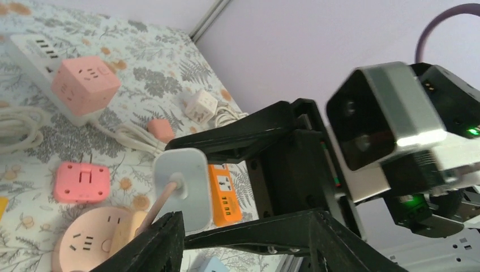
If only the pink plug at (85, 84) can be moved, which way, right or left, should it go in the camera image to line up with the gripper? Format: JSON Answer: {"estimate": "right"}
Sweeping right in the camera image, does the gripper travel away from or toward the pink plug? Format: JSON Answer: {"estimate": "away from"}
Would the right arm have the shorter reach to the pink adapter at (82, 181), if arms stood at the photo's left and right edges? Format: JSON Answer: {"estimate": "no"}
